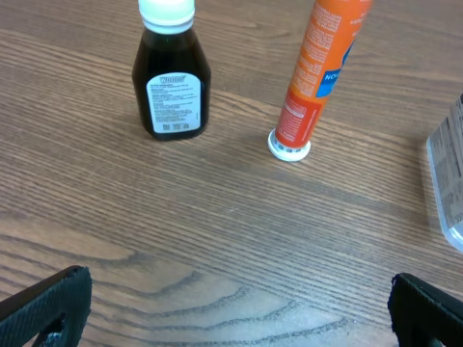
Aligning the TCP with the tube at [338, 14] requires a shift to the right.
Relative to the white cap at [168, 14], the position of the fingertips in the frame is lower.
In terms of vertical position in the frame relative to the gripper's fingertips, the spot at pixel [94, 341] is further down.
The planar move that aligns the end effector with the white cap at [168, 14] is 3.8 cm left and 7.6 cm up.
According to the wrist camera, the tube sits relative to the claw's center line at 7.5 cm up.
